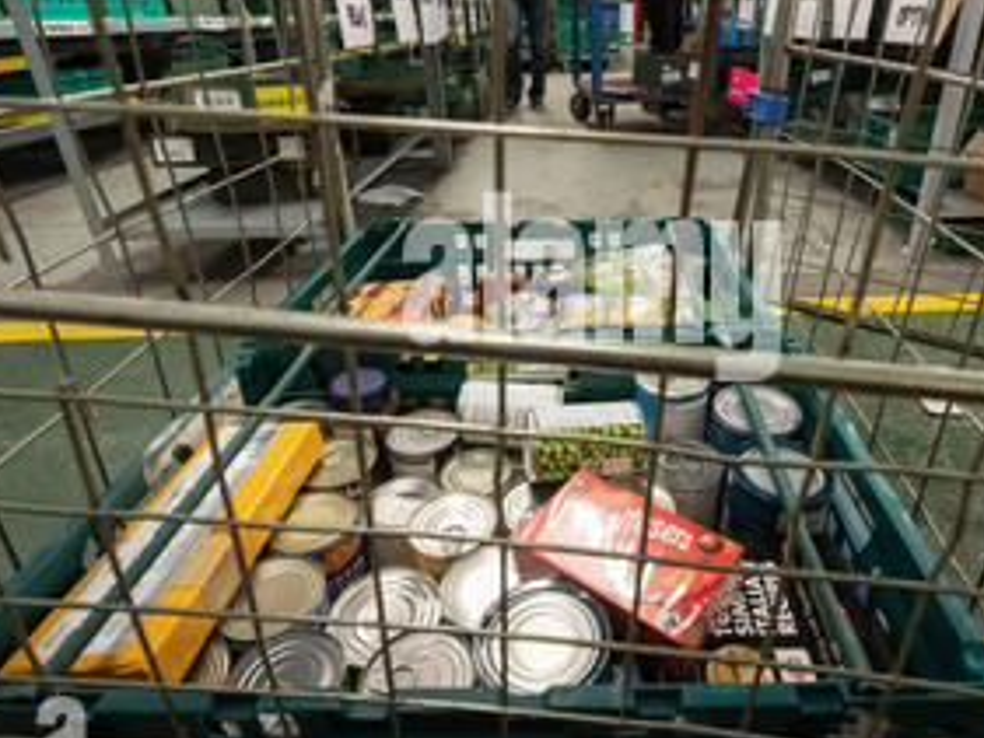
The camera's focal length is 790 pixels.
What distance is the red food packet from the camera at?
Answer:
~43.7 cm
